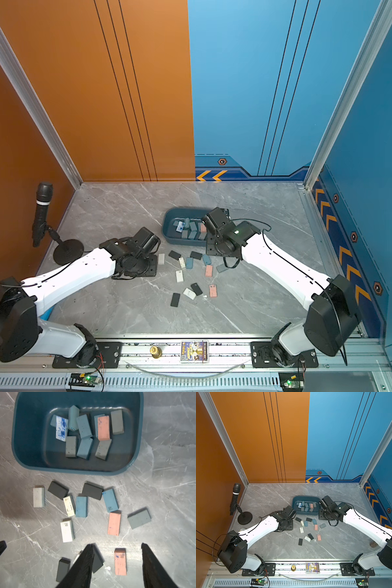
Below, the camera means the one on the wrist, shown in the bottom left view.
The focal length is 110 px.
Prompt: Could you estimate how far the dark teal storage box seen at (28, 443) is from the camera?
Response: 26.6 cm

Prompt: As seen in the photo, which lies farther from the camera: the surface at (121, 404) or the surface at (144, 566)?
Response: the surface at (121, 404)

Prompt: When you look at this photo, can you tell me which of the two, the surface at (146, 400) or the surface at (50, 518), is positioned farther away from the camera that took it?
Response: the surface at (50, 518)

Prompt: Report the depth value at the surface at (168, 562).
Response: 20.8 cm

